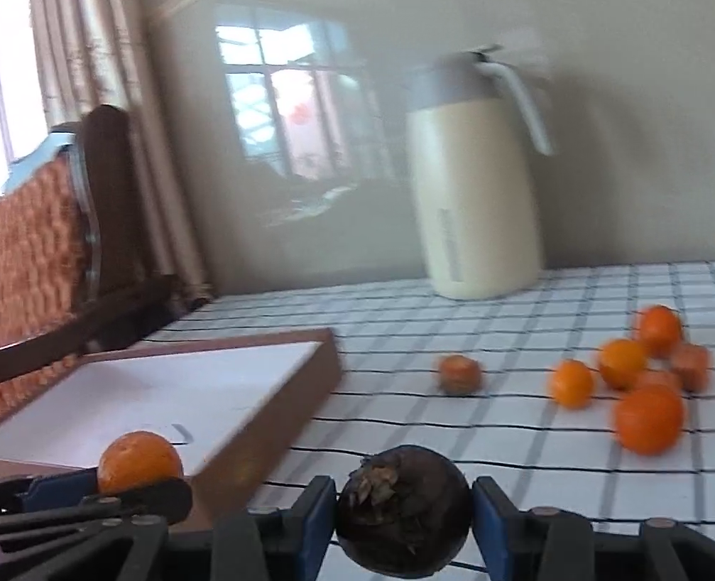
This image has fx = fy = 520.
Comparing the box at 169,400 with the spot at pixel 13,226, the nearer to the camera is the box at 169,400.
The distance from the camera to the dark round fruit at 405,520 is 11.4 cm.
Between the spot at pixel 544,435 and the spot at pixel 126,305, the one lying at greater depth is the spot at pixel 126,305.
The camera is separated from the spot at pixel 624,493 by 22.5 cm.
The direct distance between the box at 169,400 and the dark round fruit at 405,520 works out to 43.1 cm.
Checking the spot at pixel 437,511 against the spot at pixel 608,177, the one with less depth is the spot at pixel 437,511.
